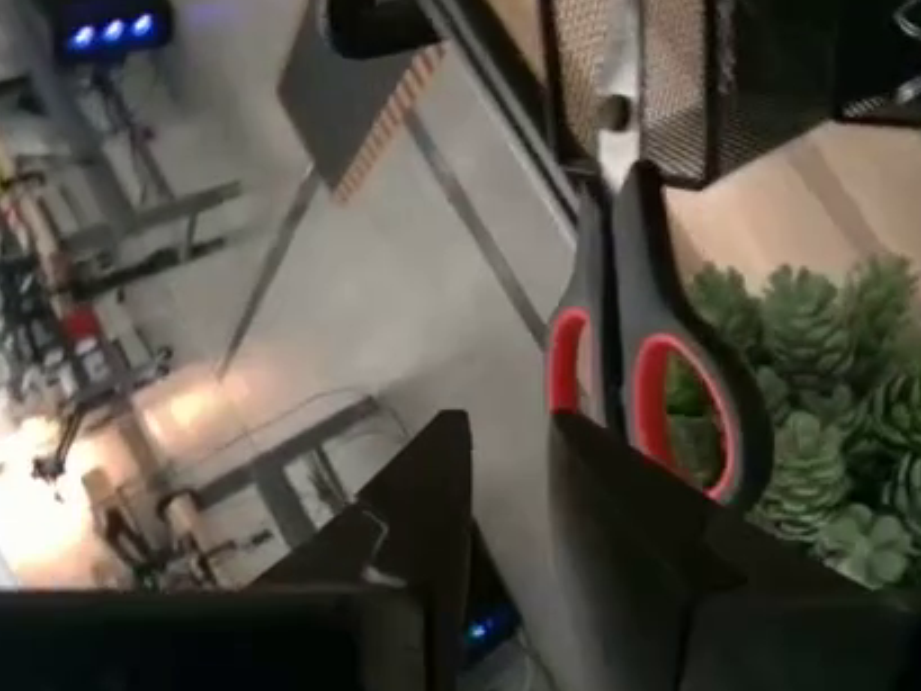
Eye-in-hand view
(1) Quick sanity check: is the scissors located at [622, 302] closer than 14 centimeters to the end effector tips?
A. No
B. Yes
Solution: B
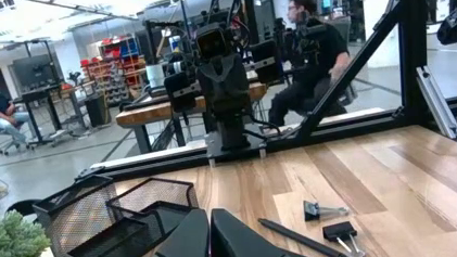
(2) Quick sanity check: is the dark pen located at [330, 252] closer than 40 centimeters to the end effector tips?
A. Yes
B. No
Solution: A
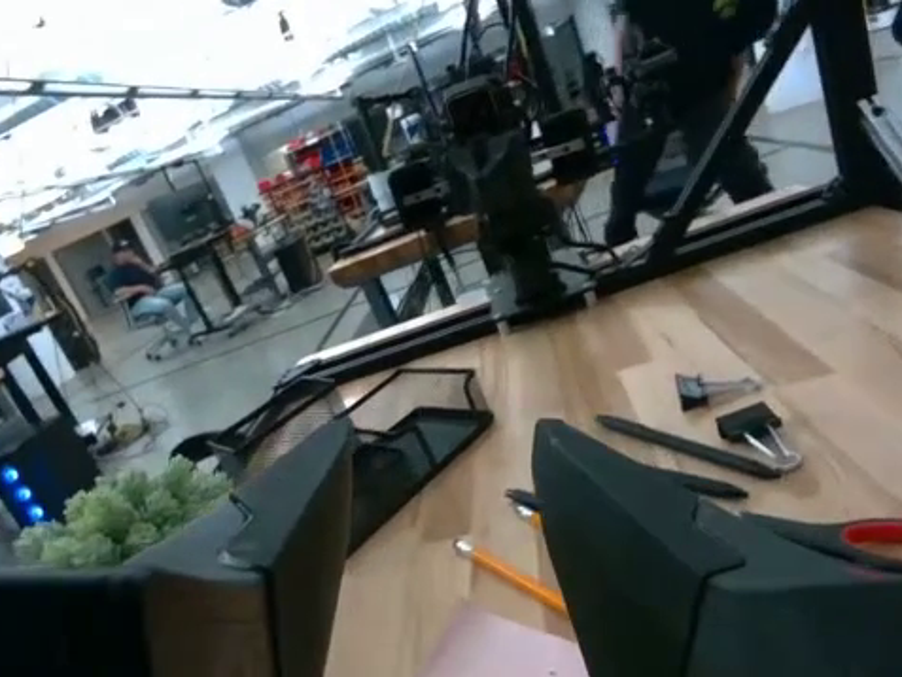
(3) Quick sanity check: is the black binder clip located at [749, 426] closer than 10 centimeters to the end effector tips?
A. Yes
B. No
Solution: B
